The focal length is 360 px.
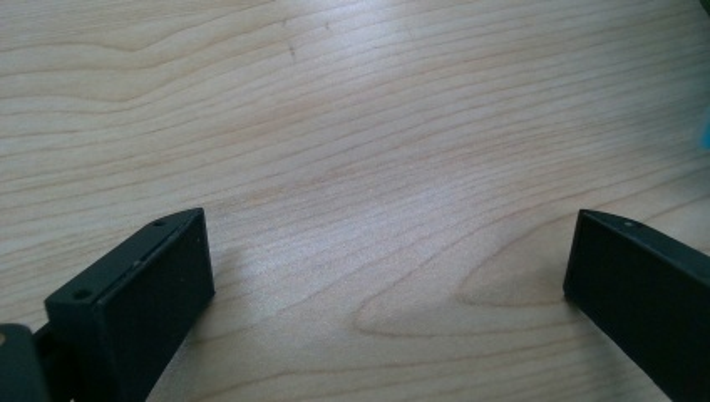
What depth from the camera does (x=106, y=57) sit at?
133 mm

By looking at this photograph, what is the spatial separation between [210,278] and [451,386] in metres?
0.067

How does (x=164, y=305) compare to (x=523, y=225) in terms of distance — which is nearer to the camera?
(x=164, y=305)

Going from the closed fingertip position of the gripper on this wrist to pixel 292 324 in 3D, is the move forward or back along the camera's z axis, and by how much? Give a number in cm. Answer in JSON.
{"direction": "back", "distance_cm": 1.9}

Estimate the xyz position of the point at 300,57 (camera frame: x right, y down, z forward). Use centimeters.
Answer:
(-2.0, -5.2, 13.3)

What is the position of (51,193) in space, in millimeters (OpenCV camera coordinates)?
(-92, -2, 109)

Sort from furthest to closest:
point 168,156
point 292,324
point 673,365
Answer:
point 168,156 → point 292,324 → point 673,365

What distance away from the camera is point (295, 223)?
0.106 m

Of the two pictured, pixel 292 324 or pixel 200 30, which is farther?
pixel 200 30

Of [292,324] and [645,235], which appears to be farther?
[292,324]

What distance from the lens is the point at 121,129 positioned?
0.119 meters

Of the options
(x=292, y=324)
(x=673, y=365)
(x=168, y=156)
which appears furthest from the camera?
(x=168, y=156)

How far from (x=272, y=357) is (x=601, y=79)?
143 mm

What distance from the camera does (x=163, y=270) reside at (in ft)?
0.216

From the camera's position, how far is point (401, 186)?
0.111m

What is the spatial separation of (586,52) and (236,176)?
0.440 feet

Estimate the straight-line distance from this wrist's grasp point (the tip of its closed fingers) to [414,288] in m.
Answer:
0.023

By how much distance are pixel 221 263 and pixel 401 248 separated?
0.050 m

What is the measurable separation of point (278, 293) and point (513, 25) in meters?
0.132

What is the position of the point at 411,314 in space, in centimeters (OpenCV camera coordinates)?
(1.5, 3.0, 9.5)

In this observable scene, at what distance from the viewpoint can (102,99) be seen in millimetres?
124

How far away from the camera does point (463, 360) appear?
0.090 m

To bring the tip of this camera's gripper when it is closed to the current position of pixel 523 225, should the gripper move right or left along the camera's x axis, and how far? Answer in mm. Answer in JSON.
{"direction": "right", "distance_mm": 40}

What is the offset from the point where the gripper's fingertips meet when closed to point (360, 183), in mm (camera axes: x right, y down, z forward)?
(-8, -13, -2)

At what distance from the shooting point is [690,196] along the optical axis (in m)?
0.110

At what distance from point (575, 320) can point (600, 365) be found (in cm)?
1.1

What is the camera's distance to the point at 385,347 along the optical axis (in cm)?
9.2
